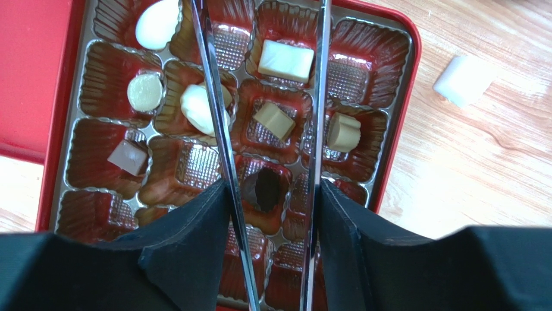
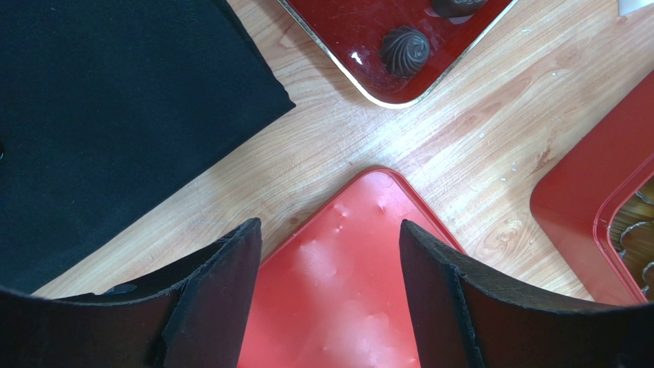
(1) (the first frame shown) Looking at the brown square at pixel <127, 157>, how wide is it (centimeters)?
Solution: 2.0 cm.
